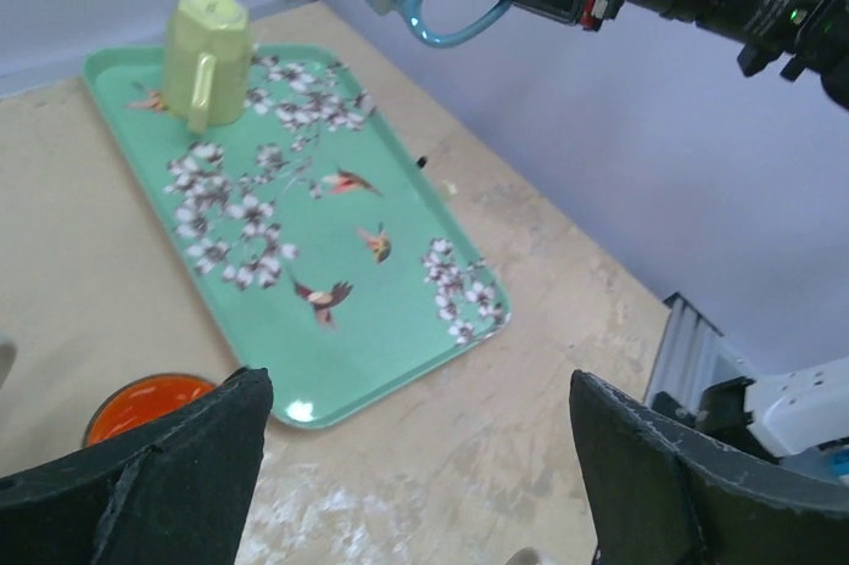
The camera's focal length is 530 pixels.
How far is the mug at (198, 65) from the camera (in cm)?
49.3
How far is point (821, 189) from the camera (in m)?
0.63
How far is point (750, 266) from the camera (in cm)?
72.4
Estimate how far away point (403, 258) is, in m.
0.58
